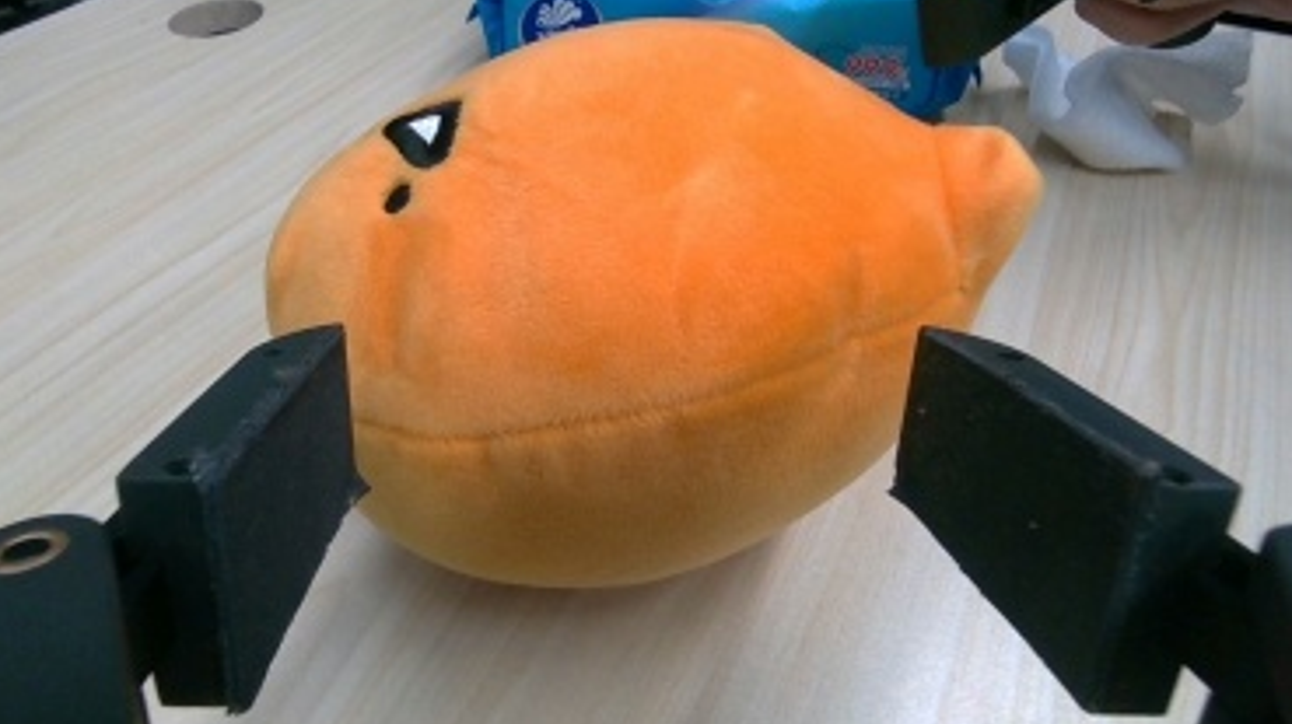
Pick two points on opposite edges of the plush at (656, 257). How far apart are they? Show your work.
Physical size ≈ 9.8 cm
Endpoints: (546, 44), (793, 519)
Apparent size = √((793 - 546)² + (519 - 44)²) = 535 px
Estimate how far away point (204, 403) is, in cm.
7.6
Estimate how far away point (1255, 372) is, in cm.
22.5
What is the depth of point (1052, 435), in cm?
7.4
